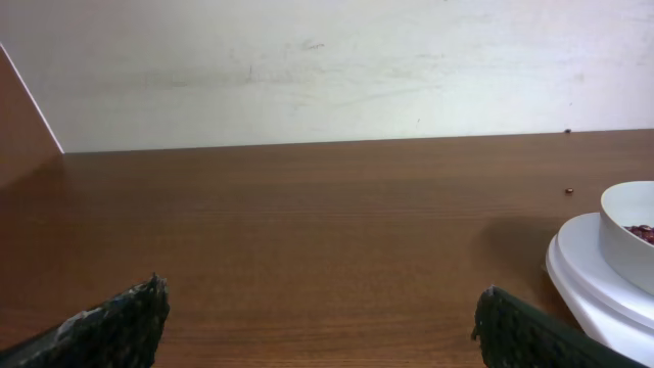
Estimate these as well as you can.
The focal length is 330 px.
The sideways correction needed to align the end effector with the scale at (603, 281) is 22 cm right.
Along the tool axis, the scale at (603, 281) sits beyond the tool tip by 13 cm.
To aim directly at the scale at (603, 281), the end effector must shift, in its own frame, down.
